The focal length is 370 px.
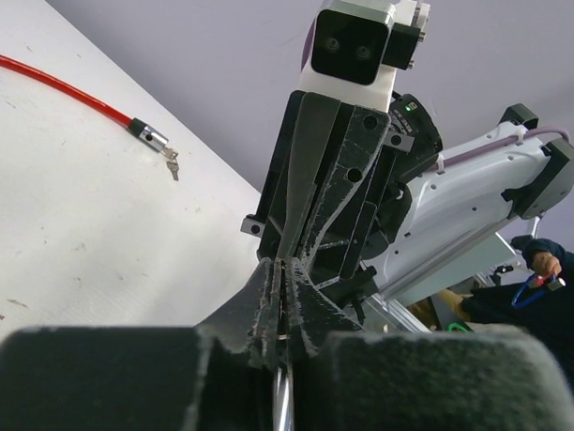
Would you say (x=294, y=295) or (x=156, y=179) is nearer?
(x=294, y=295)

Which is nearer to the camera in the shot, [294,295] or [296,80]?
[294,295]

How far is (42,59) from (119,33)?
20.5cm

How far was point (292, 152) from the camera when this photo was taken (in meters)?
0.201

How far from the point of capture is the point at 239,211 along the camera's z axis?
0.648 meters

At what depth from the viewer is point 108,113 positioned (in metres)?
0.545

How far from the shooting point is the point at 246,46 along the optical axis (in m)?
0.678

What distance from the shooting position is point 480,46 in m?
0.623

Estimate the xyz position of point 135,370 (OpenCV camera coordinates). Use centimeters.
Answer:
(-1.3, 1.4, 3.2)

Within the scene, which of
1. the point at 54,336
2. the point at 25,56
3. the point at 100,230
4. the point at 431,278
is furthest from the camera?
the point at 431,278

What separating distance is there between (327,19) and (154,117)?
0.515m

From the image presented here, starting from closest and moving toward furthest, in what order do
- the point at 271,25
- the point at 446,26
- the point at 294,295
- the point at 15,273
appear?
the point at 294,295 < the point at 15,273 < the point at 446,26 < the point at 271,25

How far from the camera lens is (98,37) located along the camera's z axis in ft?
2.279

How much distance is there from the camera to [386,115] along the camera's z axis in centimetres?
20.3

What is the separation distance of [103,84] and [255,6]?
0.968ft

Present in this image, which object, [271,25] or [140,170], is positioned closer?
[140,170]

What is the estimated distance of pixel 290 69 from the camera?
2.254 feet

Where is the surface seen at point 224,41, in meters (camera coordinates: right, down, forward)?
(-0.115, -0.320, 0.679)

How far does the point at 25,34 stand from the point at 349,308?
61.0 cm

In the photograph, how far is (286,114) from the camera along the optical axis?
222 millimetres

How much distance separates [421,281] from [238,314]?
2.780 ft

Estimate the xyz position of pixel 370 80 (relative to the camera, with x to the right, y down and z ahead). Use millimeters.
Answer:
(49, -80, 220)

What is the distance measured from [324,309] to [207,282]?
1.306 ft
